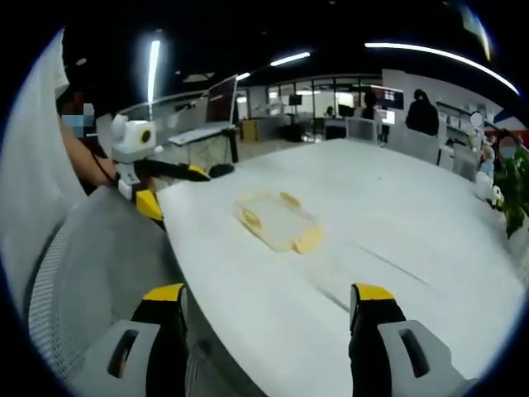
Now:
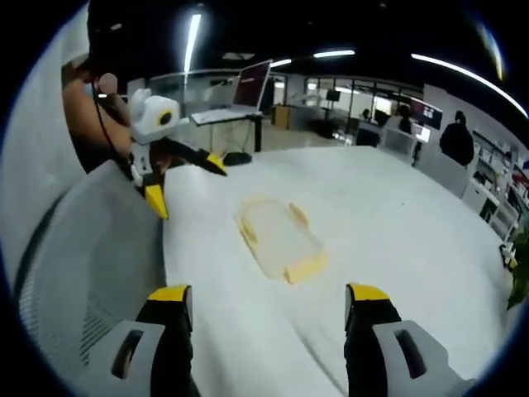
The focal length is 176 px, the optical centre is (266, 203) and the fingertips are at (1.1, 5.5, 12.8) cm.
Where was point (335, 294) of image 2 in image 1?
[342, 255]
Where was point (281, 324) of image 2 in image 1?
[301, 286]
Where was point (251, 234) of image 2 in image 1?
[254, 220]
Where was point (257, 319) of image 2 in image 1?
[278, 287]
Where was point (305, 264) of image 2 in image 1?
[308, 237]
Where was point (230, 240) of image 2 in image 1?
[234, 230]
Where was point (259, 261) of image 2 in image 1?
[265, 241]
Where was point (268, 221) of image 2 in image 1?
[264, 210]
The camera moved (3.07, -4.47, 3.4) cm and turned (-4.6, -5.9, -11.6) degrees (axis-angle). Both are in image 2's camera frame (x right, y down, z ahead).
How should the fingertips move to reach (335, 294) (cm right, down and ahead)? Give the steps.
In image 1: (342, 255)
Lens distortion: too large to triangulate
Estimated depth ≈ 20.4 cm
Right of the camera ≈ 9.5 cm
Down from the camera ≈ 12.5 cm
From the fingertips = (right, down, depth) − fingertips = (9.5, 12.5, 20.4) − (1.1, 5.5, 12.8) = (8.4, 7.0, 7.6) cm
Between the fingers? no
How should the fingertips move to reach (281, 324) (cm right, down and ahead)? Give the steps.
In image 1: (301, 286)
Lens distortion: too large to triangulate
Estimated depth ≈ 17.3 cm
Right of the camera ≈ 1.7 cm
Down from the camera ≈ 14.4 cm
From the fingertips = (right, down, depth) − fingertips = (1.7, 14.4, 17.3) − (1.1, 5.5, 12.8) = (0.6, 8.9, 4.5) cm
Between the fingers? no
